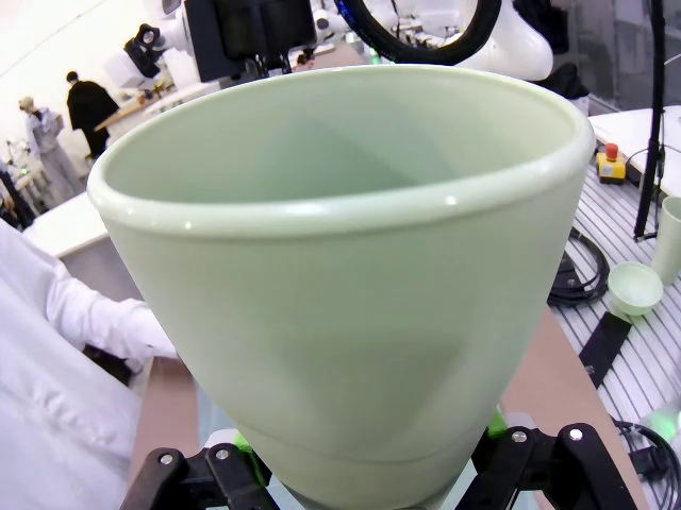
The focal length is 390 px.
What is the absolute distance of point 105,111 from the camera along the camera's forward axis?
3.638 m

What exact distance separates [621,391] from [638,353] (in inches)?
3.33

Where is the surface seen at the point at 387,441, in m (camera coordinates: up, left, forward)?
(-0.035, -0.009, 0.069)

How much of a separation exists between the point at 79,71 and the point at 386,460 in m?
5.089

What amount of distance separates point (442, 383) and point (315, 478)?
4.7 cm

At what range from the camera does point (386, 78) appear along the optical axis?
9.9 centimetres

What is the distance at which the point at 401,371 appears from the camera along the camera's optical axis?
57 millimetres

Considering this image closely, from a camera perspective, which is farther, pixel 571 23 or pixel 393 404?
pixel 571 23

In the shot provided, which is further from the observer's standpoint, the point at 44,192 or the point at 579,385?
the point at 44,192

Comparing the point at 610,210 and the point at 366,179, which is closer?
the point at 366,179

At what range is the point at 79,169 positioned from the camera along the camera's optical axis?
4.065 meters

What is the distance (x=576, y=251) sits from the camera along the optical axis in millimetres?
705

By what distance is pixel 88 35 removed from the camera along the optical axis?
3.183 meters

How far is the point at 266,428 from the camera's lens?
0.073 metres

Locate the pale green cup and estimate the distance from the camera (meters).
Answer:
[351, 276], 0.047 meters

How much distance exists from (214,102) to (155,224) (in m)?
0.060

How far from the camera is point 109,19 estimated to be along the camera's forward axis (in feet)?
10.229

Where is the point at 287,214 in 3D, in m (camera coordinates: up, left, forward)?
(0.005, 0.006, 0.044)
